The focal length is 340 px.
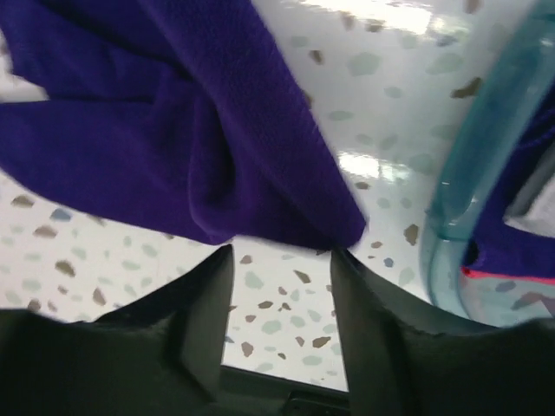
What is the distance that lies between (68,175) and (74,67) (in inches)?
3.11

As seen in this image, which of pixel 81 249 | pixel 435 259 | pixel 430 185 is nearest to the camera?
pixel 435 259

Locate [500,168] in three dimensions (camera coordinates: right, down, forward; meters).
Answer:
(0.100, -0.021, 0.156)

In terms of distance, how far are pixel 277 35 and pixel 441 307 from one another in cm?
19.3

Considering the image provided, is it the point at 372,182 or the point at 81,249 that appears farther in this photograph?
the point at 81,249

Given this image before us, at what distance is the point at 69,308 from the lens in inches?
13.20

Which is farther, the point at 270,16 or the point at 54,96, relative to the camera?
the point at 54,96

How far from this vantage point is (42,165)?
9.99 inches

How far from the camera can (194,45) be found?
13.0 centimetres

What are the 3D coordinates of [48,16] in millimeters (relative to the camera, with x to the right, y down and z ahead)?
(-148, -124, 212)

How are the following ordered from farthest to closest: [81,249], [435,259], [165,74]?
[81,249] → [165,74] → [435,259]

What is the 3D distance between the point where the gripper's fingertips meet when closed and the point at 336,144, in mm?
120

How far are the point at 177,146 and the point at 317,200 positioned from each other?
0.130 m

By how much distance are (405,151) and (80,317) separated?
0.342 metres

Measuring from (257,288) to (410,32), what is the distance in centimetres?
22.7

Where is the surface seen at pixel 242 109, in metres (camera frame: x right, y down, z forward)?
(-0.017, -0.042, 0.137)

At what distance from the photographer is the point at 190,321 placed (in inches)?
3.21

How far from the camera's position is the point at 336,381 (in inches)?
13.96

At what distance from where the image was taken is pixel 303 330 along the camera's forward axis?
32.5cm

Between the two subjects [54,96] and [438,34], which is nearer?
[438,34]

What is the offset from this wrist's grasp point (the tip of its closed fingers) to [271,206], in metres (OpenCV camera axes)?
(-0.004, -0.021, 0.007)

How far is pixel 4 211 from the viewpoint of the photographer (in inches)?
11.36

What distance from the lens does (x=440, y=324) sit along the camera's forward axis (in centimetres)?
6.9

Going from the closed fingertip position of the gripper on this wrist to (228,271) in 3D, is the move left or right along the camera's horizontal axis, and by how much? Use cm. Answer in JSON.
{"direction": "left", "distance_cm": 2.0}

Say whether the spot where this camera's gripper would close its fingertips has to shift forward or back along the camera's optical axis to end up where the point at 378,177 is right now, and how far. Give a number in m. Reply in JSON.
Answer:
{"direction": "forward", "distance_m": 0.101}

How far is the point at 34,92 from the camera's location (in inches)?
9.45

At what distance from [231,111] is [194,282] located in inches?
2.86
